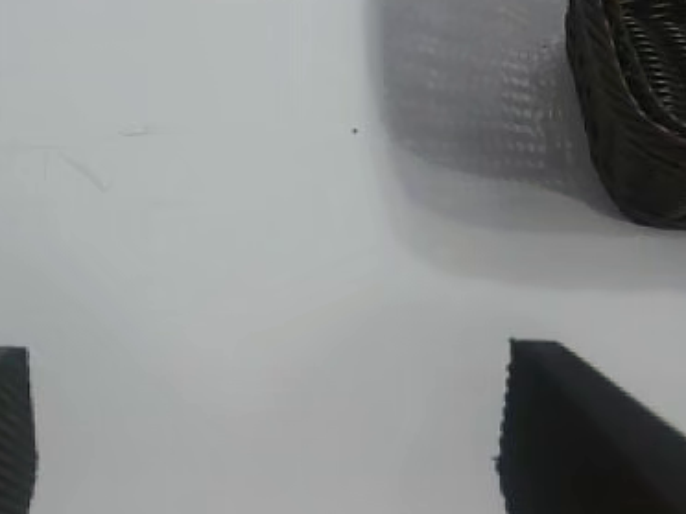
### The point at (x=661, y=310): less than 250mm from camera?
No.

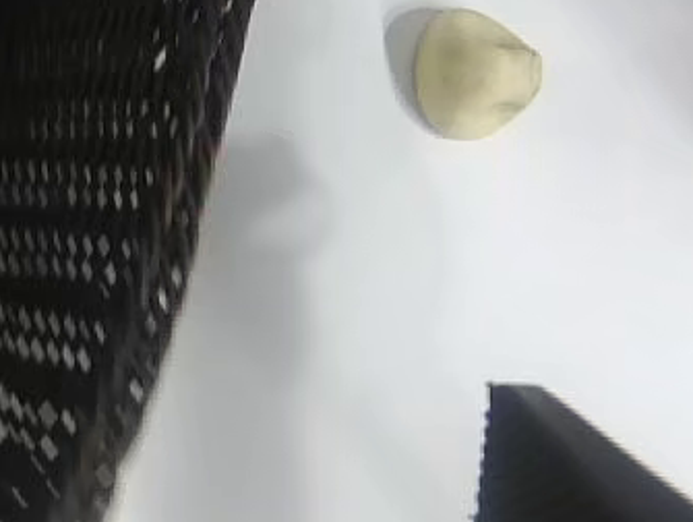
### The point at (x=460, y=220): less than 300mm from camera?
No.

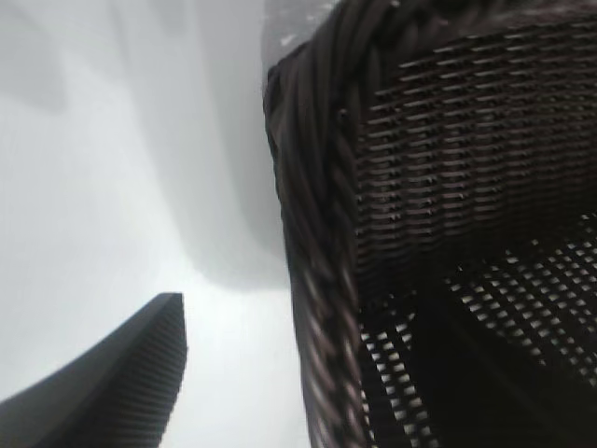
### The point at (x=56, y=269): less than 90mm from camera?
No.

